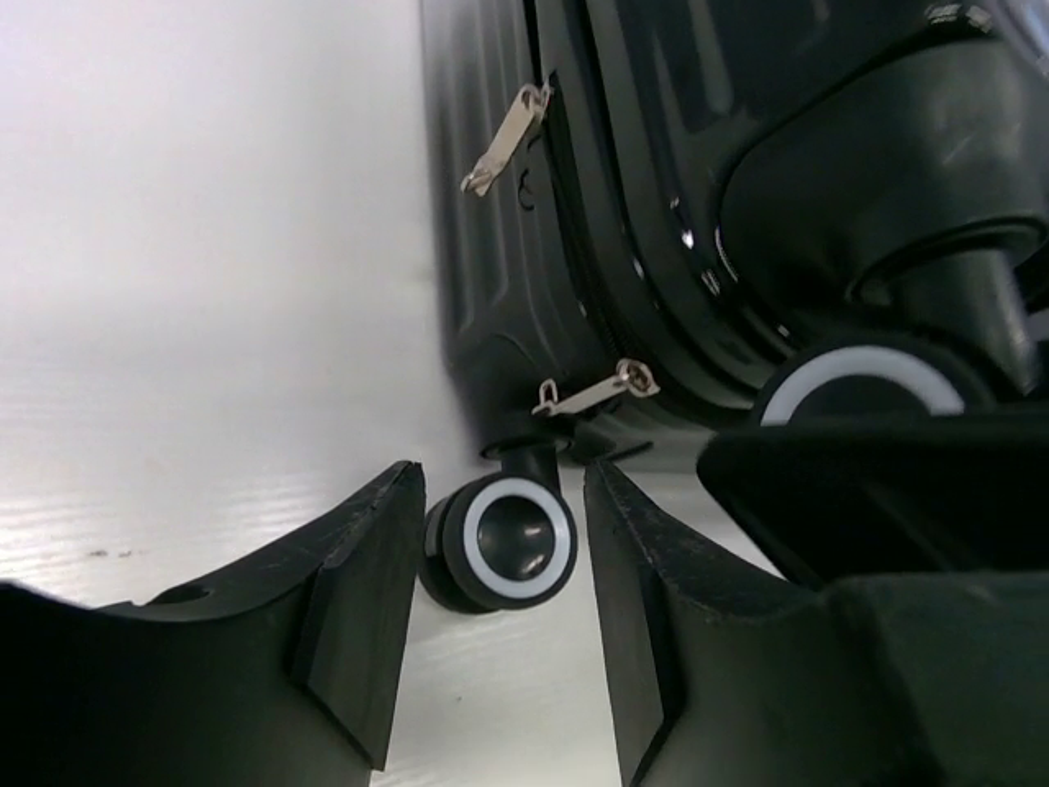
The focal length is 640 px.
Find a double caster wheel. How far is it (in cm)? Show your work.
Position in the image: (500, 536)
Endpoints: (498, 474), (498, 609)
Size in the image = 609 - 474 = 135 px
Physical size: about 5.0 cm
Depth = focal length * physical size / size in the image = 640 * 5.0 / 135 = 23.7 cm
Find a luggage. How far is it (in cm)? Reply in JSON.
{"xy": [748, 192], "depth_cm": 17.3}
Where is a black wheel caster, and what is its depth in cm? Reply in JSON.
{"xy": [882, 373], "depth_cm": 14.1}
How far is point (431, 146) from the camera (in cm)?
36.2
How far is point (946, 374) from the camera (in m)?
0.134
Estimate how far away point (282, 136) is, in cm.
30.6
